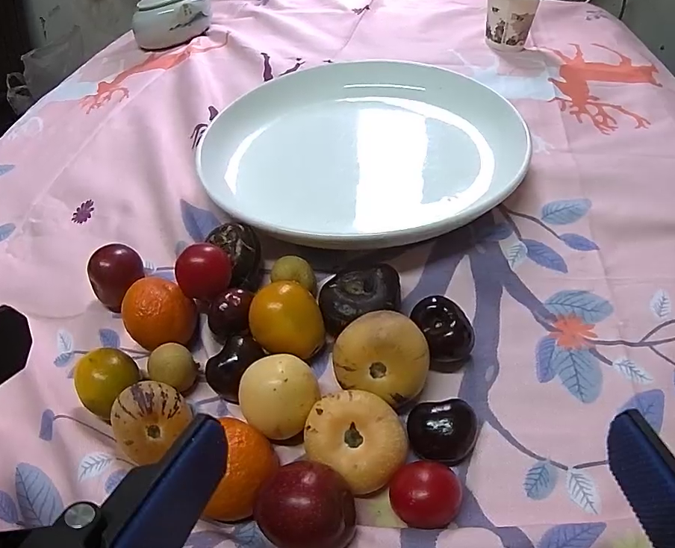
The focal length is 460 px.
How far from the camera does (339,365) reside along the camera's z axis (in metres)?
0.212

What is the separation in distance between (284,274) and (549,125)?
0.942ft

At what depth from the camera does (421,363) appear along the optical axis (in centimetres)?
20.5

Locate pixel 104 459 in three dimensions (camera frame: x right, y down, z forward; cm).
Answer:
(-11.7, 8.7, 19.0)

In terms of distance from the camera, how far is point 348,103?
0.412 m

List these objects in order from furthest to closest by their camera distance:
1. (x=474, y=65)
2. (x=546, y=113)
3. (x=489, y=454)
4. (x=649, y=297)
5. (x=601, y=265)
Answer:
(x=474, y=65) > (x=546, y=113) > (x=601, y=265) > (x=649, y=297) > (x=489, y=454)

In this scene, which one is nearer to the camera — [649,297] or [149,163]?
[649,297]

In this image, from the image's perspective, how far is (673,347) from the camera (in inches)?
8.29

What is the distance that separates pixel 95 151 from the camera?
1.417 feet

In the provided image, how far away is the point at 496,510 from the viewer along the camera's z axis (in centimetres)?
17.7

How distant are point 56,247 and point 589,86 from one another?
0.547 meters

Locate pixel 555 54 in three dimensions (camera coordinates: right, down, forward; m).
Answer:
(0.262, -0.282, 0.483)

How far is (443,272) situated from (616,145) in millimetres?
231

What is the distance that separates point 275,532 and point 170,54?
0.662 meters

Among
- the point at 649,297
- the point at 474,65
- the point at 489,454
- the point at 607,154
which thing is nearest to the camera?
the point at 489,454

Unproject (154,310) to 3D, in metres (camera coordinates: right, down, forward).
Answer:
(-0.101, 0.019, 0.238)

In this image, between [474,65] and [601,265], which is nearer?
[601,265]

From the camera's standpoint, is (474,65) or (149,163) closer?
(149,163)

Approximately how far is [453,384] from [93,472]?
18.7 centimetres

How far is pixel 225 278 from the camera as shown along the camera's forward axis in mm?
251

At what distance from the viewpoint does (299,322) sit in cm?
23.1

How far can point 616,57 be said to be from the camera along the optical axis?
46.3 cm

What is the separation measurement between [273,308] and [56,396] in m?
0.152
